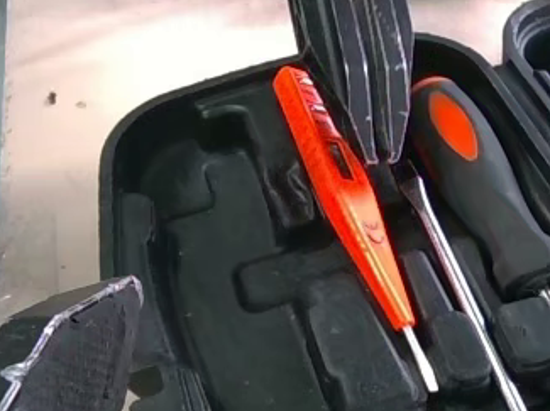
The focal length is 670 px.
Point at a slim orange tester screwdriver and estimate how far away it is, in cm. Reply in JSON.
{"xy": [352, 207], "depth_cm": 19.4}
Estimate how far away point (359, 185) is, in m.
0.198
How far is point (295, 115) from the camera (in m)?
0.213
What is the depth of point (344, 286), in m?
0.182
